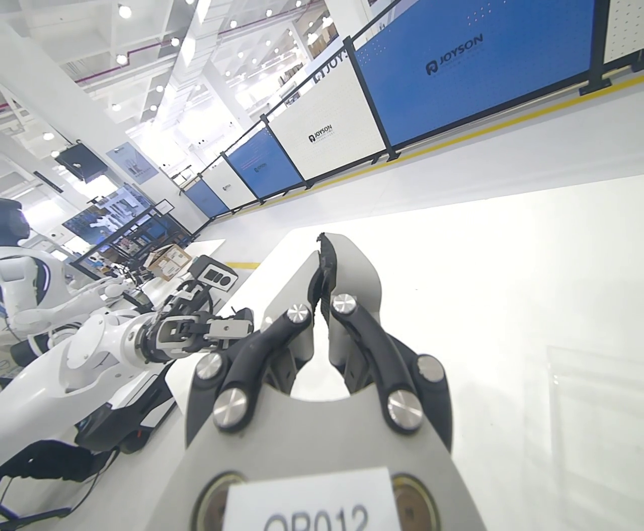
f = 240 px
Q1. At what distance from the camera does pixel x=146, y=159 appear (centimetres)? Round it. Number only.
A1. 451

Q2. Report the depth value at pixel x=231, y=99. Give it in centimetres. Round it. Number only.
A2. 542

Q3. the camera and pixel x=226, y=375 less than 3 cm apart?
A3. no

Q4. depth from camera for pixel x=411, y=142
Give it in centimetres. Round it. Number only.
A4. 228

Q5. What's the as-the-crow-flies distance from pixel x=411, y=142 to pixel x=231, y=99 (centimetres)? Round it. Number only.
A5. 515

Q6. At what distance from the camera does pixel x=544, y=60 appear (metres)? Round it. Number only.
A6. 1.52

